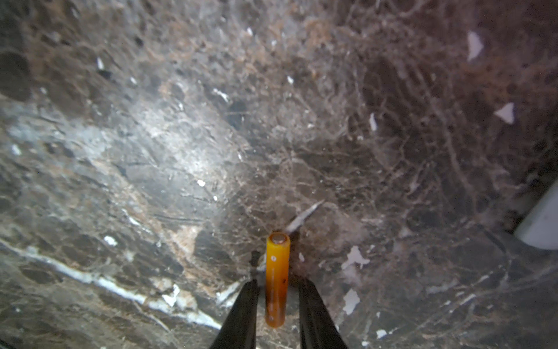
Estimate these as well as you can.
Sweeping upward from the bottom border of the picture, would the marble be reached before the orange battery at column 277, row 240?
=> no
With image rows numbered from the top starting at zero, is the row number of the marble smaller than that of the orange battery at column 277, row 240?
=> yes
